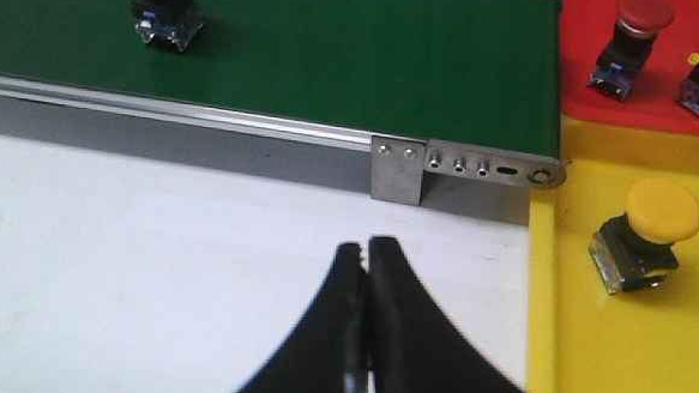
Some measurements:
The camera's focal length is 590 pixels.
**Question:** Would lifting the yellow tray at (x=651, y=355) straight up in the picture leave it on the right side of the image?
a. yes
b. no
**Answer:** a.

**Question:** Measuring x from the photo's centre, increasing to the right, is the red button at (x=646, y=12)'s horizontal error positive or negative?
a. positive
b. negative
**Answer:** a.

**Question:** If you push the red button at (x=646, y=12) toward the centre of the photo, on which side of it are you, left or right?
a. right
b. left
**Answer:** a.

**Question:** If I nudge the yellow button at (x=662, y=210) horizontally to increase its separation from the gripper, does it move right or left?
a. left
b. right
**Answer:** b.

